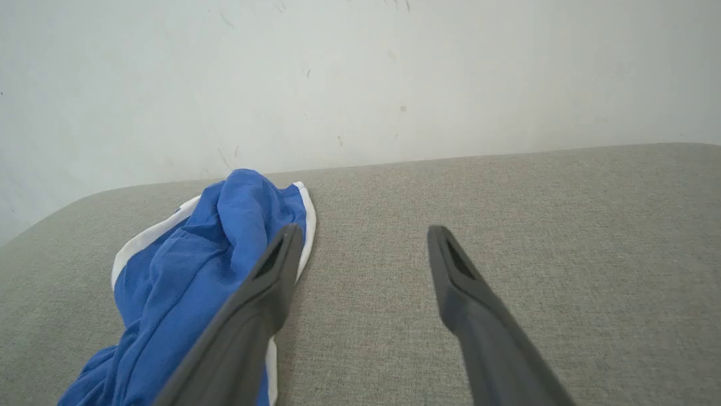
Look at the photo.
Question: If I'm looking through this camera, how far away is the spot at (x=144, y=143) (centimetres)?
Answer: It's 72.4 centimetres away.

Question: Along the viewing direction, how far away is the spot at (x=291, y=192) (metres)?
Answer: Its depth is about 0.397 metres.

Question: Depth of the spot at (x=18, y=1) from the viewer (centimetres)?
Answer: Maybe 58.9 centimetres.

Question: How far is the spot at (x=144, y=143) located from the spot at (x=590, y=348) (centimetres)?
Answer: Somewhere around 83.9 centimetres.

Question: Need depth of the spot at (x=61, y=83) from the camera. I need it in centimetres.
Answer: The depth is 67.8 centimetres.

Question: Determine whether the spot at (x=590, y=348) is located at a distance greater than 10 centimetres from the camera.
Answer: Yes

